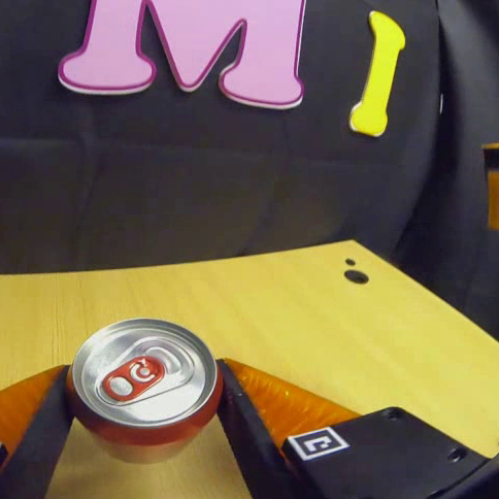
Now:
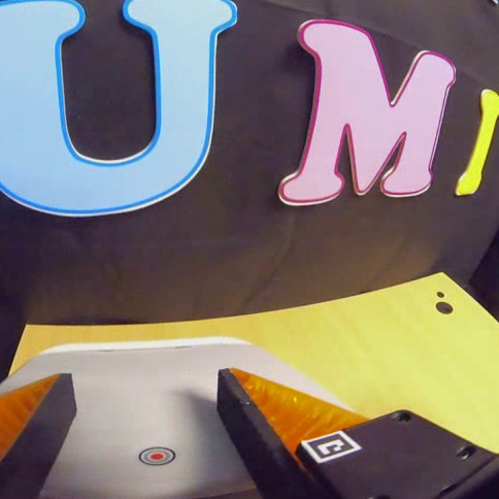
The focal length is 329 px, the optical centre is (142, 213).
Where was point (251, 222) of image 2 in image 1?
[32, 117]
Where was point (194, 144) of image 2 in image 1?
out of view
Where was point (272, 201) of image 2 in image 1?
[54, 88]
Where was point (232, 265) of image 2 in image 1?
[23, 189]
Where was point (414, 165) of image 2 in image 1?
[269, 65]
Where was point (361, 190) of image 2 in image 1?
[187, 84]
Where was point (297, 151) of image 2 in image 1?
[80, 27]
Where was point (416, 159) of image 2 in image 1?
[270, 58]
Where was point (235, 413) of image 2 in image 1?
on the gripper
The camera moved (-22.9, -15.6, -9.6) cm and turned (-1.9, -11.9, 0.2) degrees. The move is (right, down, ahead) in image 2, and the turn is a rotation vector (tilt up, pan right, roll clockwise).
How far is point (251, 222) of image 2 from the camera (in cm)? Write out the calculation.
Match in image 1: (32, 117)
Lens distortion: too large to triangulate
Estimated depth ≈ 49.9 cm
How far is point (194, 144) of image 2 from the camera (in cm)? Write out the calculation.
Match in image 1: out of view, so can't triangulate
Estimated depth ≈ 41.3 cm
